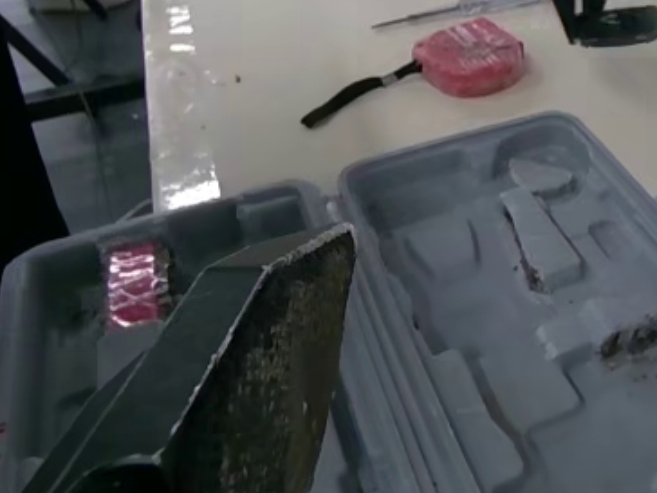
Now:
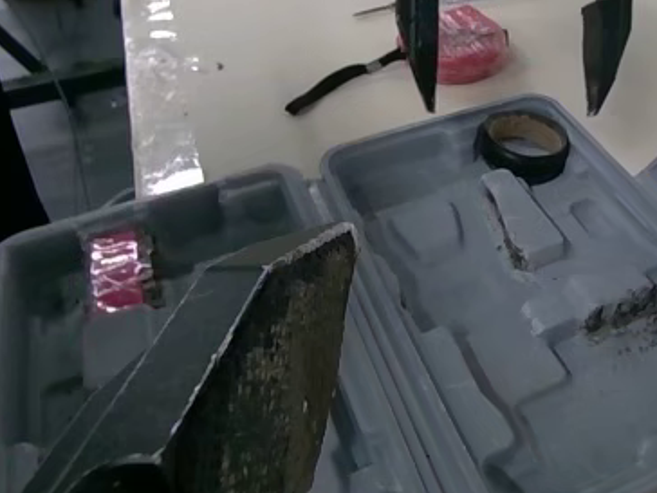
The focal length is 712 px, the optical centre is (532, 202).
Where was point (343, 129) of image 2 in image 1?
[361, 144]
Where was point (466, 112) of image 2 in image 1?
[486, 129]
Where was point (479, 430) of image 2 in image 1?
[488, 458]
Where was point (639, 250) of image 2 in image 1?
out of view
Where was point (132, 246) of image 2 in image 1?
[150, 260]
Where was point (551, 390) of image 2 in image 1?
[563, 418]
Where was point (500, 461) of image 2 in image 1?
[509, 491]
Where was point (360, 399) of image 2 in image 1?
[369, 424]
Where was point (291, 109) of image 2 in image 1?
[307, 122]
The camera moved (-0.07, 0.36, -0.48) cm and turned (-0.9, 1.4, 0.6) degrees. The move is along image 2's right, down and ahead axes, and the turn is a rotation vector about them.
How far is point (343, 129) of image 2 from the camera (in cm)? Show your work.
Same point in image 1: (361, 144)
Lens distortion: small
Corrected for the turn = (361, 144) rotated by (0.9, -1.4, -0.6) degrees = (342, 134)
Parallax in y = 134 - 129 = 5 px, too small to triangulate
Depth ≈ 36.7 cm
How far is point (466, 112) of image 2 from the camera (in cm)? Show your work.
Same point in image 1: (486, 129)
Lens distortion: small
Corrected for the turn = (486, 129) rotated by (0.9, -1.4, -0.6) degrees = (468, 118)
Parallax in y = 118 - 112 = 6 px, too small to triangulate
Depth ≈ 33.7 cm
